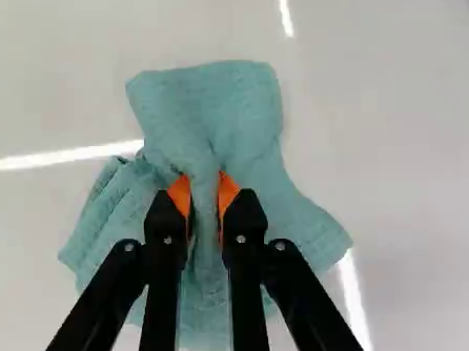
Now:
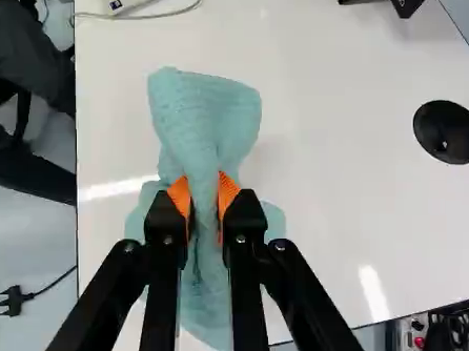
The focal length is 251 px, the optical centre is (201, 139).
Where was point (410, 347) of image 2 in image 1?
hidden
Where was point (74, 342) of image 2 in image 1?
on the gripper
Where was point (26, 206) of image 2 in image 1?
out of view
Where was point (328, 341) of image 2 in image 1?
on the gripper
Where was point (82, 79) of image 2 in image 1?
out of view
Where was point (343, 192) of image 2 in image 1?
[388, 263]
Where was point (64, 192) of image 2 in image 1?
hidden
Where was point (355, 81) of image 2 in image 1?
[419, 79]
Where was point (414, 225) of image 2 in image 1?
out of view
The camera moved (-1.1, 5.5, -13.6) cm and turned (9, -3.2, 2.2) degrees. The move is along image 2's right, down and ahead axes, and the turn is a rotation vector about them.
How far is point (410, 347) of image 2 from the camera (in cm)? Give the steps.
In image 1: hidden, so can't triangulate
Depth ≈ 75.3 cm
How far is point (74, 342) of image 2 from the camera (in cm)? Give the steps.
In image 1: it moves with the camera, so can't triangulate
Depth ≈ 8.4 cm
